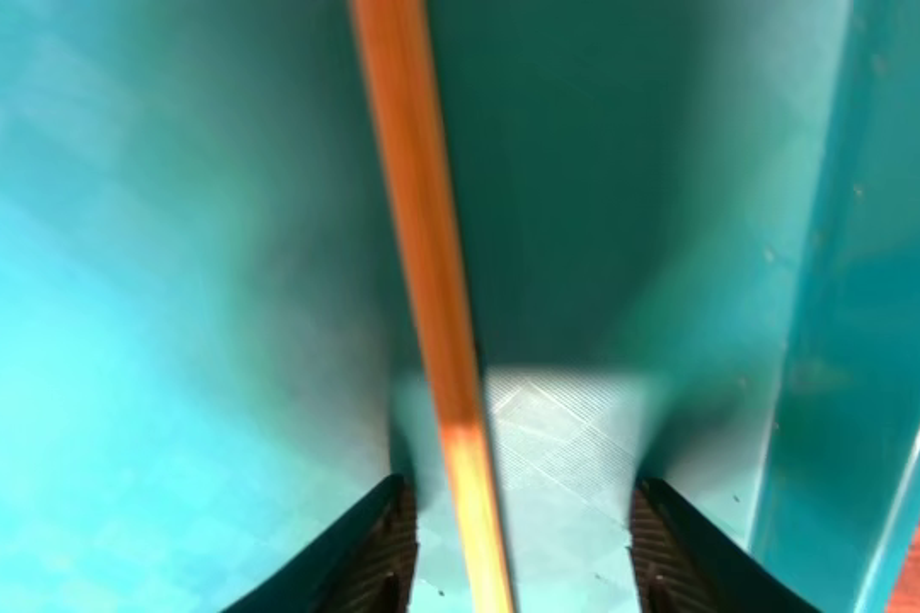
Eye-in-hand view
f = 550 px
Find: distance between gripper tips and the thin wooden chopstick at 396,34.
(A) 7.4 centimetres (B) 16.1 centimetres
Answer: (A) 7.4 centimetres
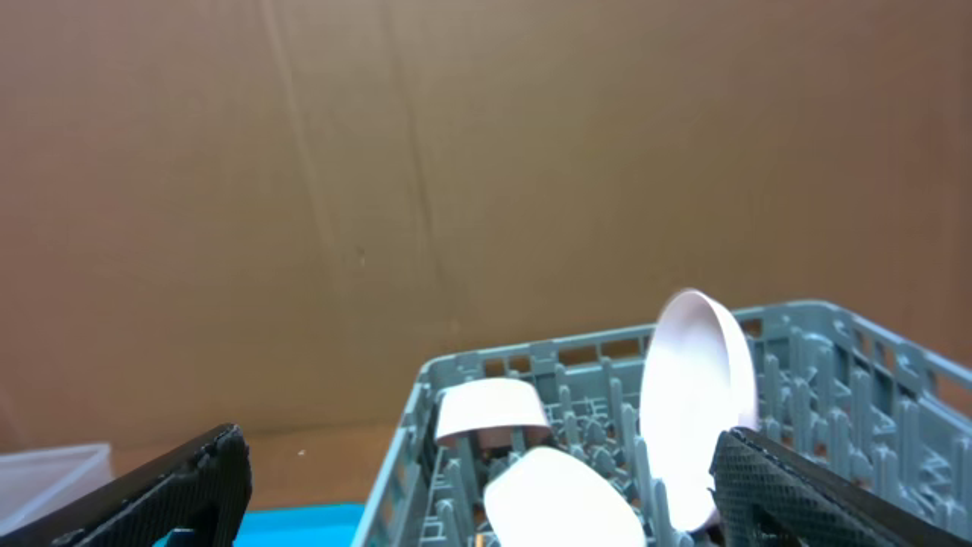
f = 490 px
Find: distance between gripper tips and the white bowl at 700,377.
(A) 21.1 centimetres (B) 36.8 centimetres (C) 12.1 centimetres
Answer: (B) 36.8 centimetres
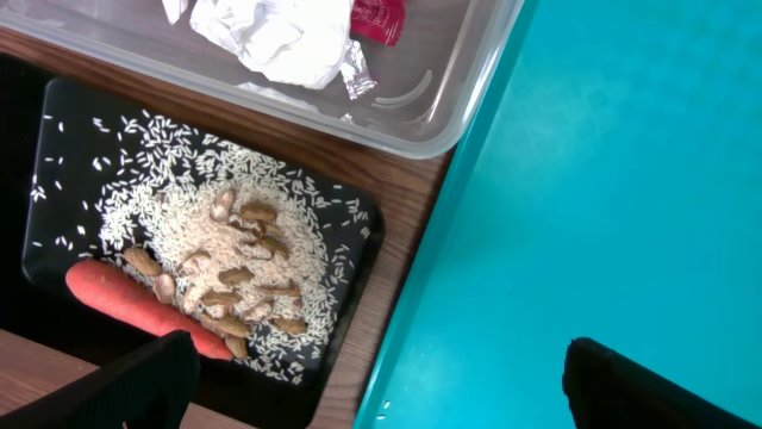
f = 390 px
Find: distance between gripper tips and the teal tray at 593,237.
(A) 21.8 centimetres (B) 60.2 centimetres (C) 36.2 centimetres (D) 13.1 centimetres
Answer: (A) 21.8 centimetres
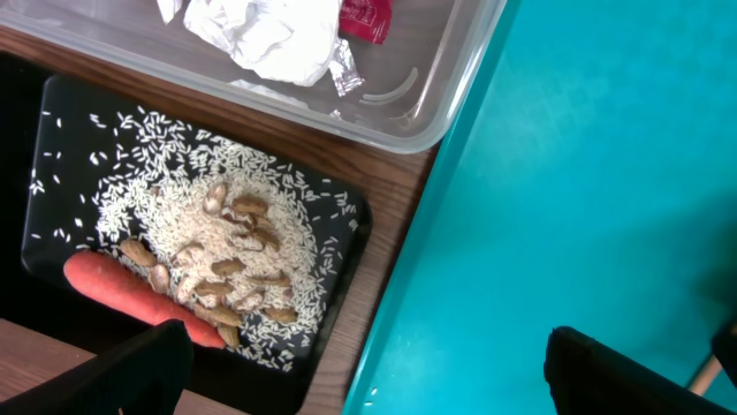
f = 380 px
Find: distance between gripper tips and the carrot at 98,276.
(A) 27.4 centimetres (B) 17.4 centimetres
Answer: (A) 27.4 centimetres
